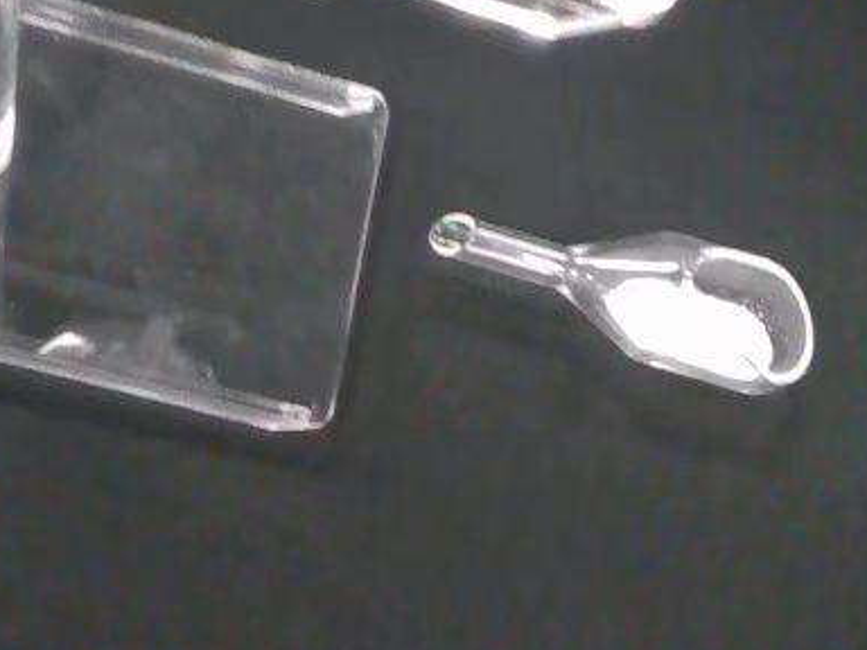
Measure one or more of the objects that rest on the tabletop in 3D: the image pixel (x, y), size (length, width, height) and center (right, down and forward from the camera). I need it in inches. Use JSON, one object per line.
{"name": "clear glass scoop", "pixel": [732, 319], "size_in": [4.1, 1.3, 0.9], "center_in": [2.0, -0.3, 14.4]}

